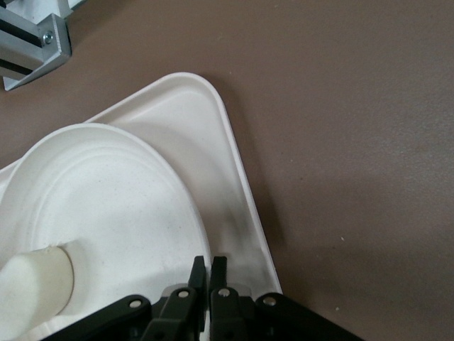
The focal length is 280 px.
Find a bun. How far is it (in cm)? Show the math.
Position in the image: (36, 284)
Opposite edges: (37, 250), (37, 325)
Size in pixels = 325 - 250 = 75 px
True size ~ 5.0 cm
Distance = focal length * true size / size in pixels = 280 * 5.0 / 75 = 18.7 cm
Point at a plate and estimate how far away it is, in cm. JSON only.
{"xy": [107, 199], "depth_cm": 19.5}
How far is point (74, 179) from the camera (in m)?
0.204
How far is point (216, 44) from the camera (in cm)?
18.1
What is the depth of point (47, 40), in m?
0.232
